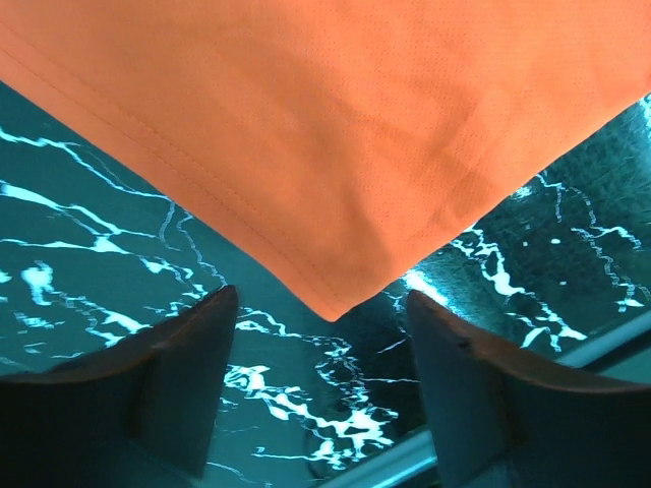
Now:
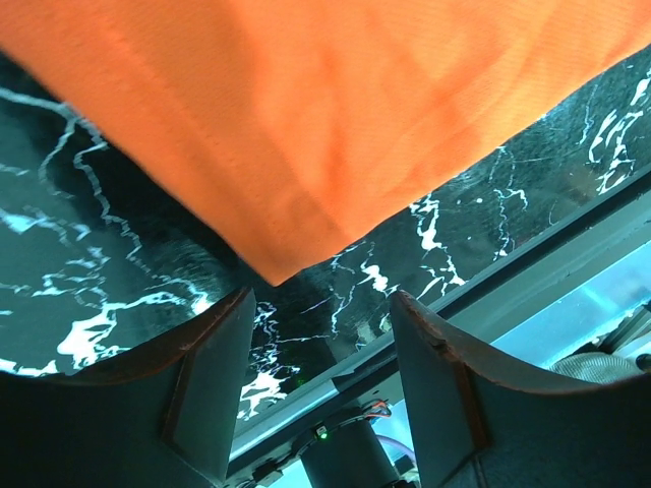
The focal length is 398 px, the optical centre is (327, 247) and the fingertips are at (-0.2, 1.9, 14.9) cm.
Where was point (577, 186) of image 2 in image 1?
out of view
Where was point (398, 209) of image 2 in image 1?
[430, 251]
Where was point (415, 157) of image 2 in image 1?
[430, 203]
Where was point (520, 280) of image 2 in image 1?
out of view
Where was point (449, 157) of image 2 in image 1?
[465, 199]
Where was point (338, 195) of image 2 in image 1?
[363, 241]
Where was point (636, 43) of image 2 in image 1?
out of view
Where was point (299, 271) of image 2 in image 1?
[351, 308]
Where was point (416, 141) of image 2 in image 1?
[426, 191]
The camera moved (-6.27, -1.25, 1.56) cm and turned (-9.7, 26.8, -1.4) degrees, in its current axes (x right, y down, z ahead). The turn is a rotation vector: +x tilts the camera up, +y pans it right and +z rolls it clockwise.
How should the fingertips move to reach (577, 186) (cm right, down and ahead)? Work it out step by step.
Same point in image 1: out of view, so can't triangulate
Estimated depth ~ 23.8 cm
Right of the camera ~ 15.2 cm
Down from the camera ~ -3.7 cm
Offset = (right, down, depth) - fingertips = (15.2, -3.7, 23.8) - (-0.2, 1.9, 14.9) = (15.4, -5.6, 8.9) cm
Between the fingers? no
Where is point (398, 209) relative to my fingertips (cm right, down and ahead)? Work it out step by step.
Same point in image 1: (430, 251)
Lens distortion: small
Without the rotation = (430, 251) rotated by (9.7, -26.8, 1.4) degrees = (241, 182)
Parallax in x = 241 - 398 = -157 px
Pixels from centre = 241 - 327 = -86 px
Depth = (focal length * move right - pixels from centre * move ahead) / parallax = (398 * (-6.27) - (-86) * 1.56) / (-157) = (-2495.46 - (-134.16)) / (-157) = -2361.3 / (-157) = 15.0 cm
Right of the camera = (x - centre x) * depth / focal length = (398 - 327) * 15.0 / 398 = 2.7 cm
Down from the camera = (y - centre y) * depth / focal length = (209 - 247) * 15.0 / 398 = -1.4 cm
Offset = (right, down, depth) - fingertips = (2.7, -1.4, 15.0) - (-0.2, 1.9, 14.9) = (2.9, -3.3, 0.1) cm
Between the fingers? no
